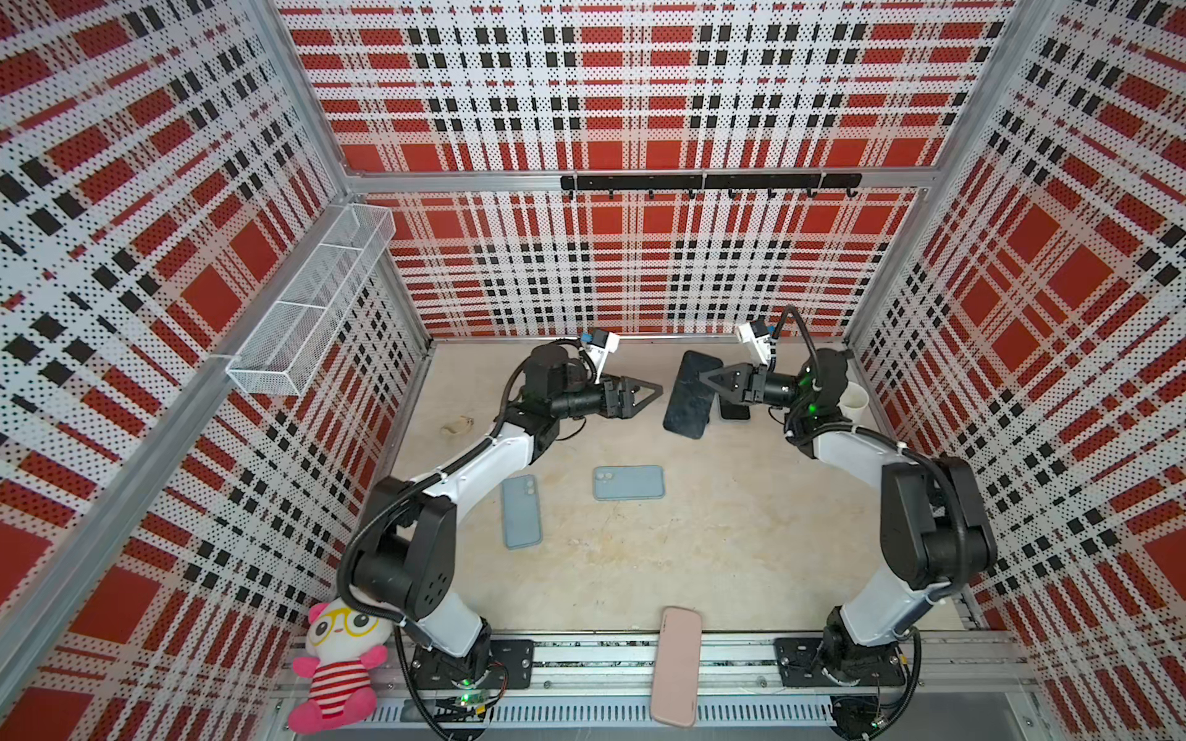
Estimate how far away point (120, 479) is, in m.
0.505
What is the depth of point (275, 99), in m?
0.754
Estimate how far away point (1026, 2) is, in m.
0.700
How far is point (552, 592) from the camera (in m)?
0.830
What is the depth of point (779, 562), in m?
0.862
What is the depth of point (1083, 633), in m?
0.658
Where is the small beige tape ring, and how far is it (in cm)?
(463, 427), 104.1 cm
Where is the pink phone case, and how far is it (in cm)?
(677, 656), 74.2 cm
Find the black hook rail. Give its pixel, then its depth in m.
(811, 182), 0.903 m
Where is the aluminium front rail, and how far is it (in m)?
(584, 680), 0.743 m
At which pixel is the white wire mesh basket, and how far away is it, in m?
(283, 354), 0.693 m
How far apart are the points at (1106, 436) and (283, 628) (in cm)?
127.9
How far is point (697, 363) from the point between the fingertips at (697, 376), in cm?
2.4
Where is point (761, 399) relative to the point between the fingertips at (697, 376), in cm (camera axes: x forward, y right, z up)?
-5.9, 9.2, -3.7
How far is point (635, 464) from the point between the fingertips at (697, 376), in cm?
29.4
